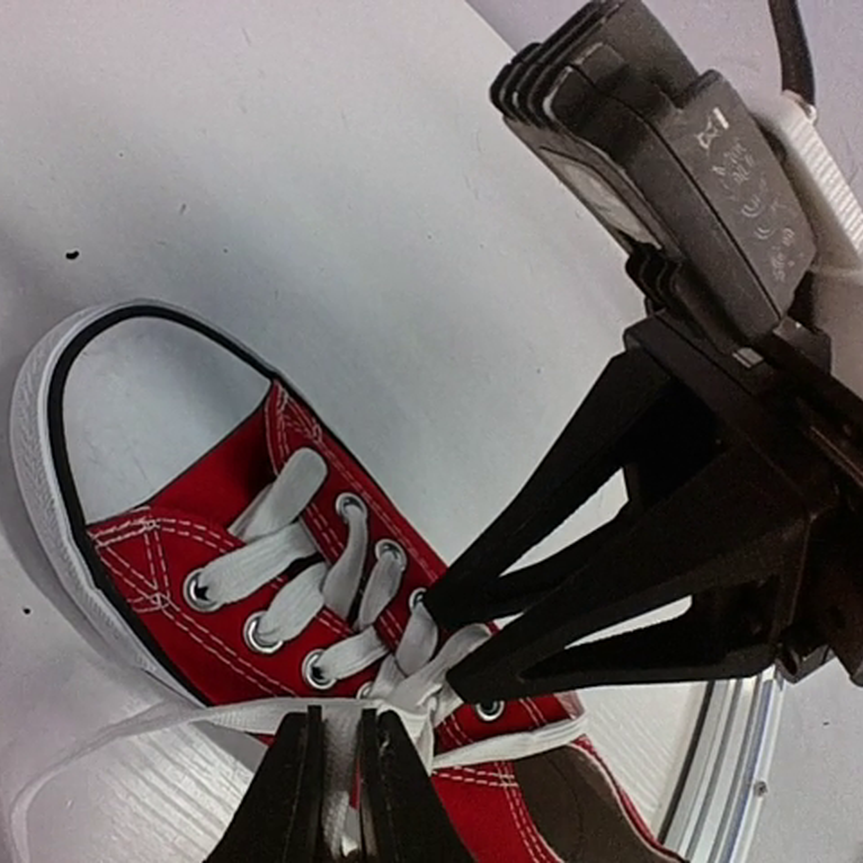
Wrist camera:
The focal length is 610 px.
Determine the displacement, expressed in the gripper frame, that brings the fingertips to the shoe @ (222, 538). Report lengths in mm.
Left 29 mm / up 5 mm / forward 47 mm.
